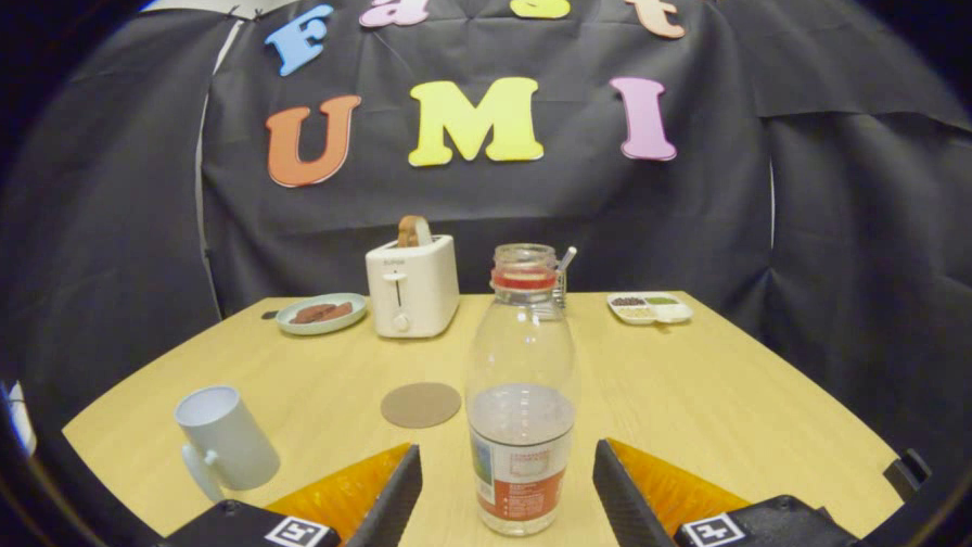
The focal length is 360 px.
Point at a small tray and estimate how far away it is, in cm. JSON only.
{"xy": [641, 307], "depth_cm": 66.3}
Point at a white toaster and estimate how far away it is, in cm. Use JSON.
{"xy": [414, 293], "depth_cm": 57.4}
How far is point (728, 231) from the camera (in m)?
0.846
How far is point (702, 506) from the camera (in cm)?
8.4
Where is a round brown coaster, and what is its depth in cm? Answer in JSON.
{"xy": [420, 405], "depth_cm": 41.7}
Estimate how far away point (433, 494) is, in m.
0.281
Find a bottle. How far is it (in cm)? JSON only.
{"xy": [521, 369], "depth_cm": 17.6}
